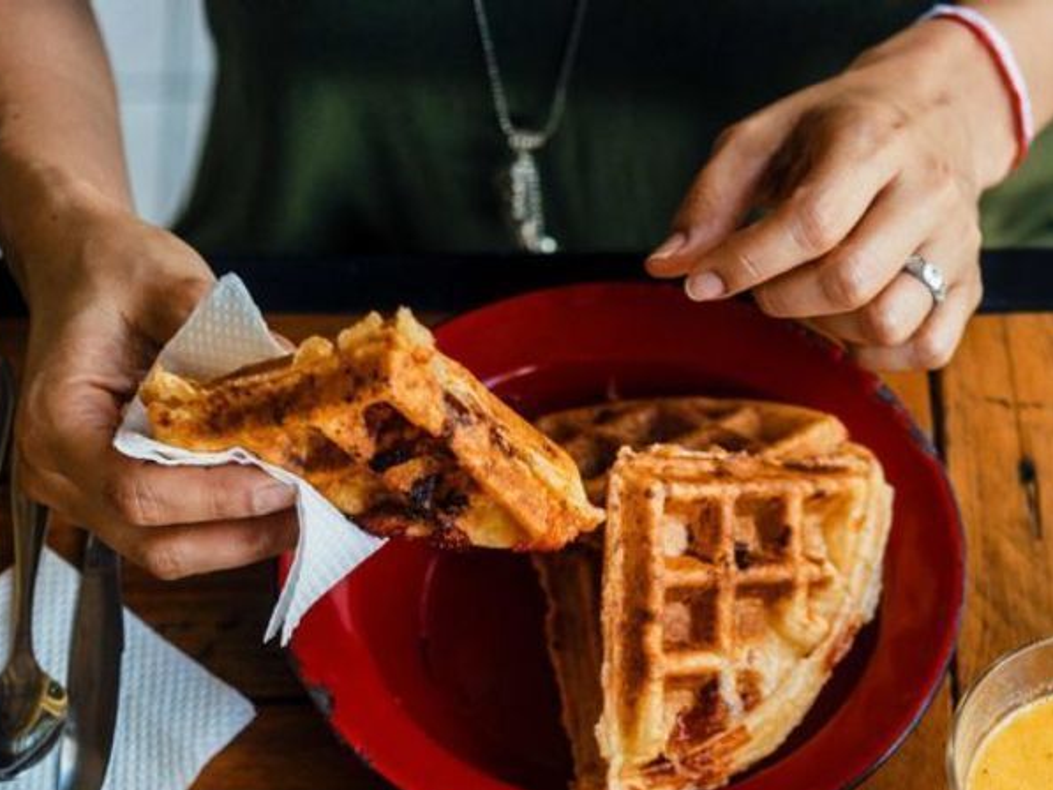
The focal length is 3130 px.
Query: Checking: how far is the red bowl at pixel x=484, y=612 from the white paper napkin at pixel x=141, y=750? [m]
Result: My estimate is 0.136 m.
